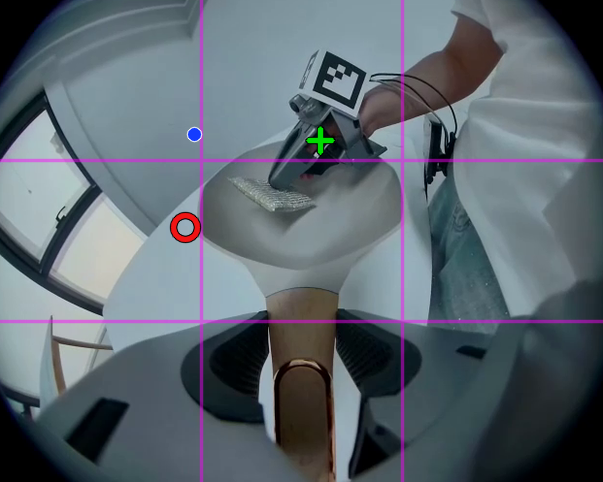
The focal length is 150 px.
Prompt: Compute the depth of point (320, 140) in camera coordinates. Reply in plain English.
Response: Around 164 mm.

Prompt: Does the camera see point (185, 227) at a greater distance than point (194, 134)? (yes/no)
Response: No.

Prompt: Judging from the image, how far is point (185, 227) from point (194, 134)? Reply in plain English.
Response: I'd say 1160 mm.

